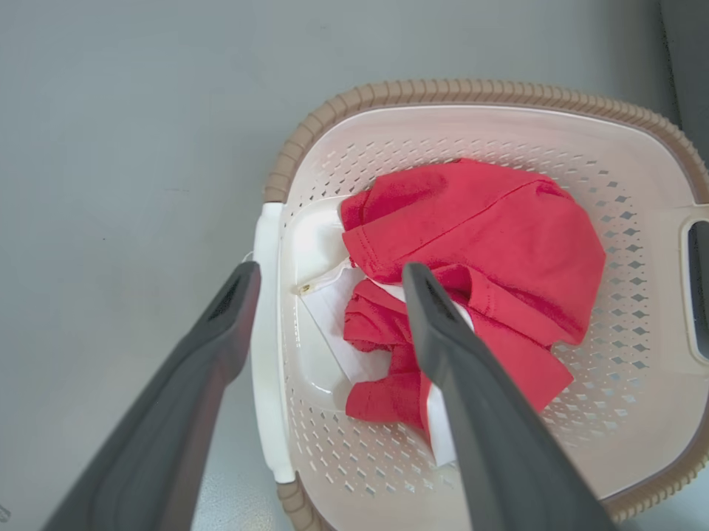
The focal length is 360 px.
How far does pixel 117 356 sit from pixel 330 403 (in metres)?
0.161

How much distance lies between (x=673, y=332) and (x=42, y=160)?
44.8 cm

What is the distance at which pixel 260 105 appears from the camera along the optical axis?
0.287 metres

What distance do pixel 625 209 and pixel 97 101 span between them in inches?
15.31

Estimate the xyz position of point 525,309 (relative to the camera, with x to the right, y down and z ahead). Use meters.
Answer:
(0.108, 0.028, 0.240)

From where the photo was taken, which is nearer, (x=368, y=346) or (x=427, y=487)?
(x=427, y=487)

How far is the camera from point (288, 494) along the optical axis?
0.145 m

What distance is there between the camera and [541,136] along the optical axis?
23.5cm

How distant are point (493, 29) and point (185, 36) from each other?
0.301 meters

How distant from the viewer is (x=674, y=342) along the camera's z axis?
0.248m

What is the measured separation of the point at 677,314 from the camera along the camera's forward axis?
24.8cm

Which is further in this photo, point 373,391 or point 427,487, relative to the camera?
point 373,391

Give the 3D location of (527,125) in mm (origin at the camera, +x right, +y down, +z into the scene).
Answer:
(104, -85, 224)

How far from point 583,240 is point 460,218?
0.086 metres

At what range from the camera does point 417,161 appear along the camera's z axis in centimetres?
24.0

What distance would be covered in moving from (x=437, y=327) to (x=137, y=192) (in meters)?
0.258

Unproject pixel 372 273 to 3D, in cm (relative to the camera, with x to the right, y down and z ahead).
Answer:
(1.2, 0.5, 24.1)

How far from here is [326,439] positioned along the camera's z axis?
0.771 ft

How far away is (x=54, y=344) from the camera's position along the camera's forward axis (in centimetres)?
23.4

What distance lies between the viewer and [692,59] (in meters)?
0.355
